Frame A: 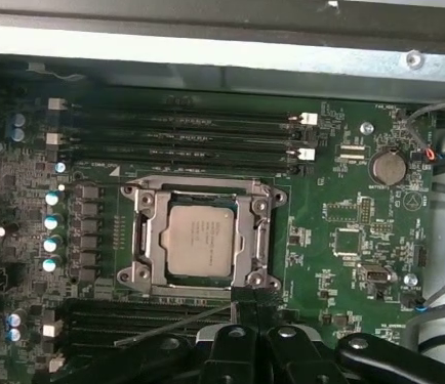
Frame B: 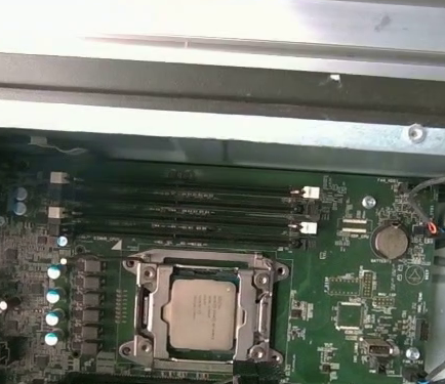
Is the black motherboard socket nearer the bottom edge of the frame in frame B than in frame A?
Yes.
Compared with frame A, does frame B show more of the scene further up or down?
Up.
